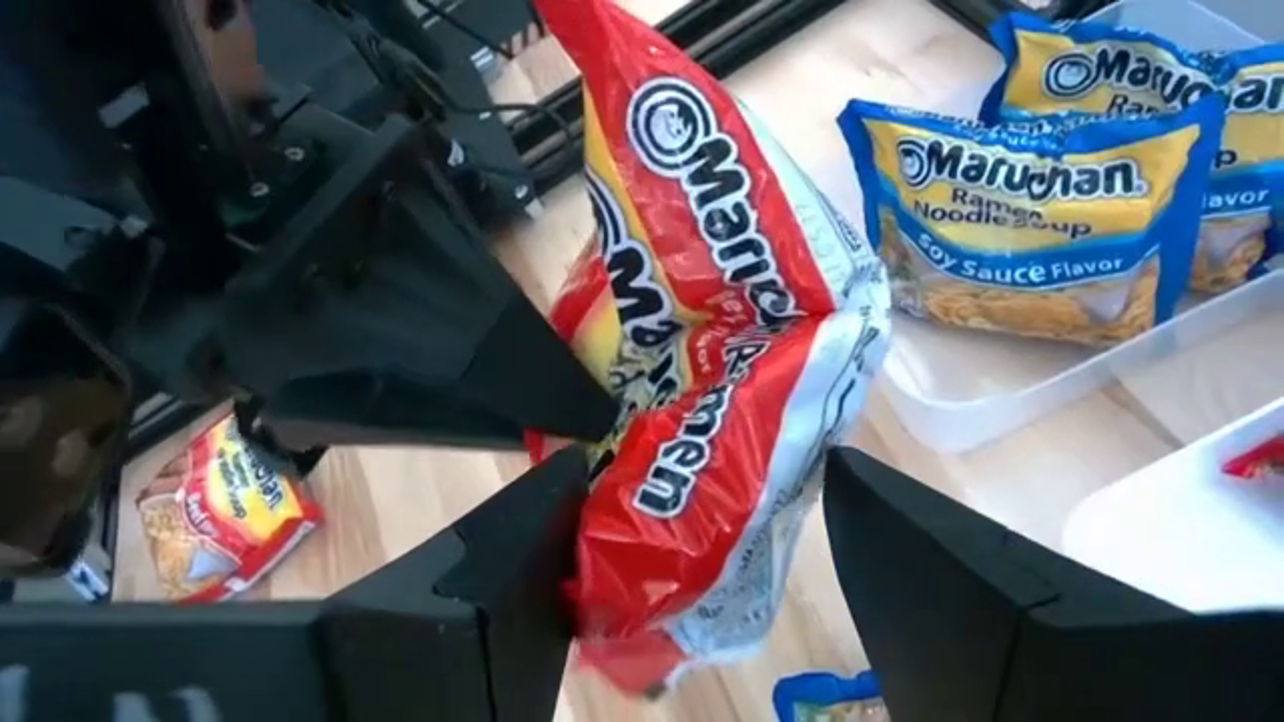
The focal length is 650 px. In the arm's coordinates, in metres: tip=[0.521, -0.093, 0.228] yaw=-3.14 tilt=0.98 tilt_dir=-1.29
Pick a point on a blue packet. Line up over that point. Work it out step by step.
Blue packet: at (817, 694)
Spot straight below the gripper: (710, 478)
Offset right in the picture ~ -0.019 m, ignoring height (the point only appears right of the landing spot because of the viewpoint)
Offset up in the picture ~ -0.014 m
Picture right, in the arm's axes = (cos(yaw), sin(yaw)) = (cos(-3.14), sin(-3.14)) = (-1.000, -0.002)
Picture up, in the arm's axes = (-sin(yaw), cos(yaw)) = (0.002, -1.000)
Move = offset right * picture right + offset up * picture up = -0.019 * (-1.000, -0.002) + (-0.014) * (0.002, -1.000) = (0.019, 0.014) m
Goal = tip + move = (0.521, -0.093) + (0.019, 0.014) = (0.540, -0.079) m
Length of the move = sqrt(0.019**2 + 0.014**2) = 0.024 m
Lined up to begin with (within 0.02 m)? 0.024 >= 0.02, so no
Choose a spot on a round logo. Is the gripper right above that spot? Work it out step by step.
Round logo: at (671, 113)
Spot straight below the gripper: (710, 478)
Offset right in the picture ~ 0.006 m, ignoring height (the point only appears left of the landing spot because of the viewpoint)
Offset up in the picture ~ 0.051 m
Picture right, in the arm's axes = (cos(yaw), sin(yaw)) = (cos(-3.14), sin(-3.14)) = (-1.000, -0.002)
Picture up, in the arm's axes = (-sin(yaw), cos(yaw)) = (0.002, -1.000)
Move = offset right * picture right + offset up * picture up = 0.006 * (-1.000, -0.002) + 0.051 * (0.002, -1.000) = (-0.006, -0.051) m
Goal = tip + move = (0.521, -0.093) + (-0.006, -0.051) = (0.515, -0.144) m
Length of the move = sqrt((-0.006)**2 + (-0.051)**2) = 0.051 m
Lined up (within 0.02 m)? 0.051 >= 0.02, so no
